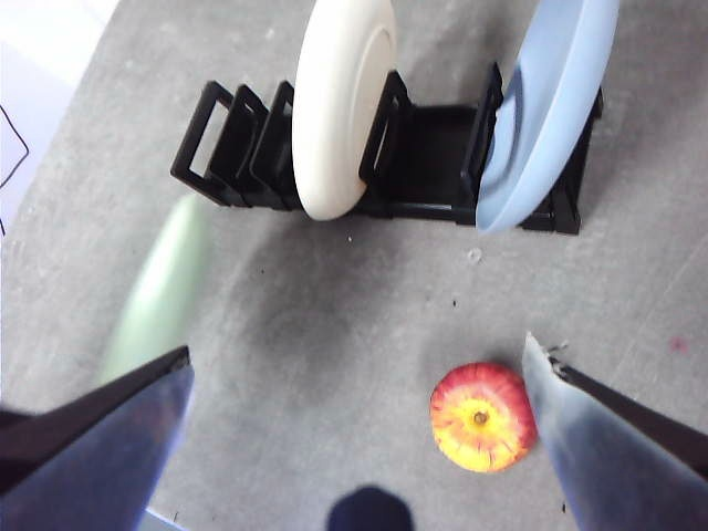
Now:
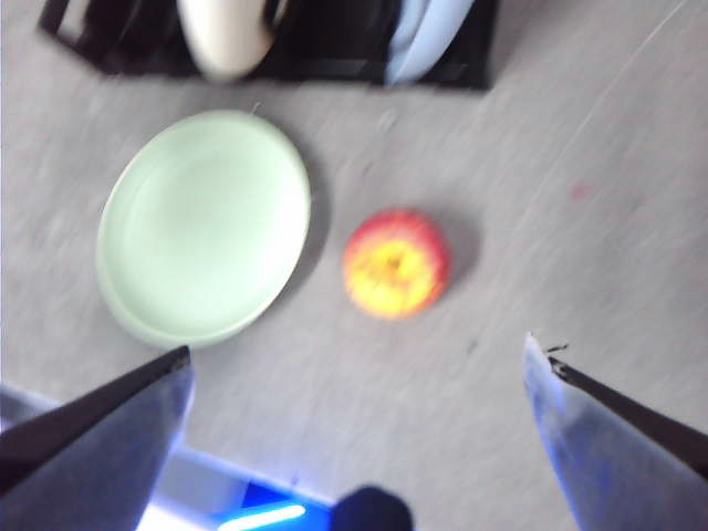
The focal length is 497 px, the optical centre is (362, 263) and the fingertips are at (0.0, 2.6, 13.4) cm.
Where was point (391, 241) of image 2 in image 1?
[477, 398]
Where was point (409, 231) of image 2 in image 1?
[496, 390]
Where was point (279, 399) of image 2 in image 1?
out of view
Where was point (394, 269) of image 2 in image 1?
[480, 427]
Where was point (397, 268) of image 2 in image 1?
[484, 422]
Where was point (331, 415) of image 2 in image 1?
out of view
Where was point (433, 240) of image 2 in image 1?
[520, 403]
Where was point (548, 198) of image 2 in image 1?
[644, 350]
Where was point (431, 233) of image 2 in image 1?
[518, 396]
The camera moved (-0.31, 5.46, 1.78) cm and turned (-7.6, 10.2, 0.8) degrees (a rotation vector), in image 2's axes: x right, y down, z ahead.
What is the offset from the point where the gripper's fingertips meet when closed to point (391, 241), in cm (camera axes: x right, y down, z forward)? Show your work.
Same point in image 1: (477, 398)
Lens distortion: small
Corrected for the turn = (477, 398) rotated by (7.6, -10.2, -0.8) degrees = (386, 326)
Parallax in y = 326 − 241 = 85 px
Pixels from centre = 326 − 263 = 63 px
Depth = (focal length × move down − pixels from centre × move ahead) ÷ parallax = (497 × 5.46 − 63 × 1.78) ÷ 85 = (2713.62 − 112.14) ÷ 85 = 2601.48 ÷ 85 = 30.6 cm
Right of the camera = (x − centre x) × depth ÷ focal length = (391 − 362) × 30.6 ÷ 497 = 1.8 cm
Down from the camera = (y − centre y) × depth ÷ focal length = (241 − 263) × 30.6 ÷ 497 = -1.4 cm
From the fingertips = (right, down, depth) − fingertips = (1.8, -1.4, 30.6) − (0.0, 2.6, 13.4) = (1.8, -4.0, 17.2) cm
Is that point where the fingertips would close? no
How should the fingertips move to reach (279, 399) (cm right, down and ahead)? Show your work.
Same point in image 1: out of view, so can't triangulate
Depth ≈ 38.0 cm
Right of the camera = (x − centre x) × depth ÷ focal length = (279 − 362) × 38.0 ÷ 497 = -6.3 cm
Down from the camera = (y − centre y) × depth ÷ focal length = (399 − 263) × 38.0 ÷ 497 = 10.4 cm
From the fingertips = (right, down, depth) − fingertips = (-6.3, 10.4, 38.0) − (0.0, 2.6, 13.4) = (-6.3, 7.8, 24.6) cm
Is that point where the fingertips would close? no
